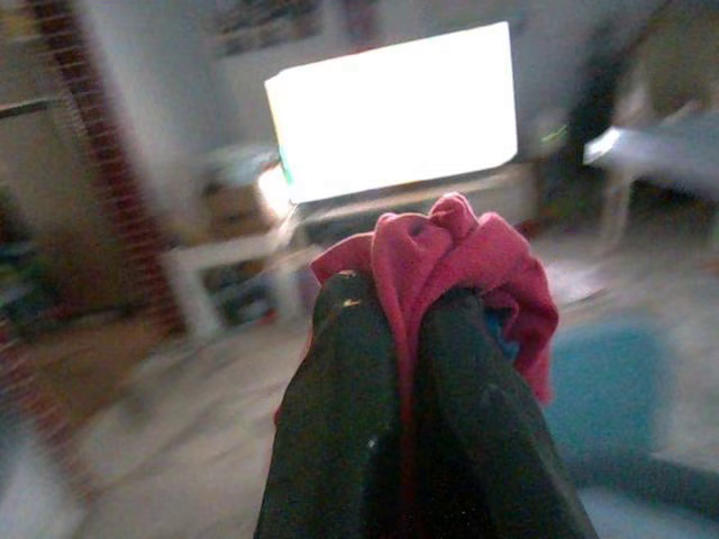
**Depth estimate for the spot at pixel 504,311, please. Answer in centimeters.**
It's roughly 9.6 centimeters from the lens.

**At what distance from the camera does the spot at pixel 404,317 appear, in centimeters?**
About 7.0 centimeters.

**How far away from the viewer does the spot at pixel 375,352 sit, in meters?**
0.062 meters, roughly.

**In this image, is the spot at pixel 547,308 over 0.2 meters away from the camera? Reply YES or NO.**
NO.

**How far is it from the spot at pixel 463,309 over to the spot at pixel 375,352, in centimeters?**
About 1.7 centimeters.

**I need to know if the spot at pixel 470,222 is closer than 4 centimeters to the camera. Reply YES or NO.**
NO.

